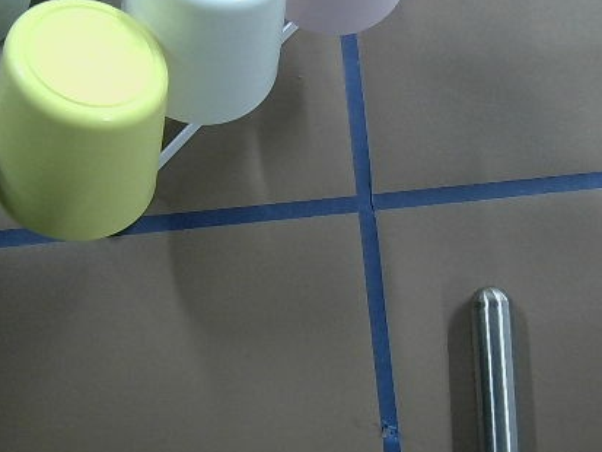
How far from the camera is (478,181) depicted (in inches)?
15.62

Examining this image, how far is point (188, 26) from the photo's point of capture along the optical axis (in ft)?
0.868

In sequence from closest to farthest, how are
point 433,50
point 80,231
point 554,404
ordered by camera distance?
point 80,231, point 554,404, point 433,50

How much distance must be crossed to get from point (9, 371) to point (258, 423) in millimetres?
144

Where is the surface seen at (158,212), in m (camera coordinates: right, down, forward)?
(-0.082, -0.008, 0.400)

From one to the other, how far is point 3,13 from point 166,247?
0.467 ft

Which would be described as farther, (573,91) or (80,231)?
(573,91)

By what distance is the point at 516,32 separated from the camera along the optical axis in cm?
40.6

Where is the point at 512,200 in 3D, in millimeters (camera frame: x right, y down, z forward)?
(125, -15, 395)

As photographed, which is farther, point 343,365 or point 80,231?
point 343,365

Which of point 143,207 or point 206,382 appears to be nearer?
point 143,207

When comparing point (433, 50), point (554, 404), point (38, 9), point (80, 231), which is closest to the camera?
point (38, 9)

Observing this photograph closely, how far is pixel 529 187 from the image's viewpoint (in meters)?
0.396

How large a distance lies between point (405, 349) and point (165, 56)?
0.210 meters

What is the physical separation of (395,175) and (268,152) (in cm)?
7.6

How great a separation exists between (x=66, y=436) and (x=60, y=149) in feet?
0.657

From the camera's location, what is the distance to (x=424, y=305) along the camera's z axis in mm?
390

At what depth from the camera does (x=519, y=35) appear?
0.406m

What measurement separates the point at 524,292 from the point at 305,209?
0.450ft

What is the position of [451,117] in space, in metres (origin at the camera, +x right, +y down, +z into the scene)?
(0.089, -0.064, 0.401)

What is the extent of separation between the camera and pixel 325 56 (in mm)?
408

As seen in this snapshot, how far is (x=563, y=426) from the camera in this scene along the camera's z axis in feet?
1.246

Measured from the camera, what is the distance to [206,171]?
402 millimetres
